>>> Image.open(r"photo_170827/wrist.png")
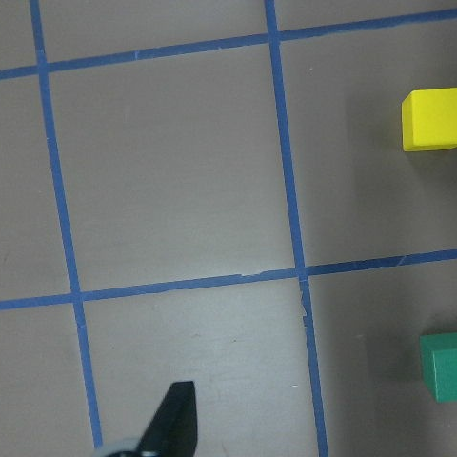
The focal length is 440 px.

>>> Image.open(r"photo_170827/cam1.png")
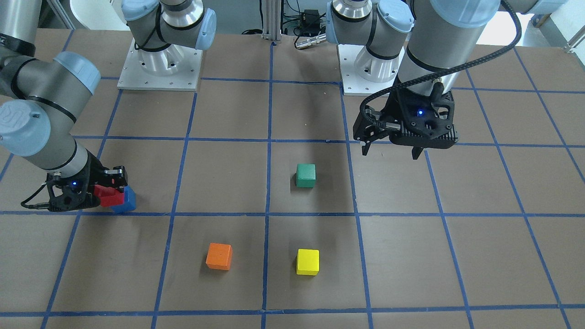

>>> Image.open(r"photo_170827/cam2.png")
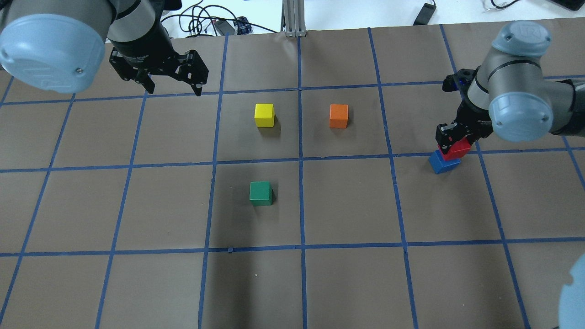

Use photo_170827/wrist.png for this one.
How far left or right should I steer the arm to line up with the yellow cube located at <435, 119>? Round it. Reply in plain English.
About 11 centimeters right.

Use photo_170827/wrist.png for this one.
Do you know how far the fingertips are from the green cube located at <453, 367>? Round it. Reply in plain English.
29 centimeters in a straight line.

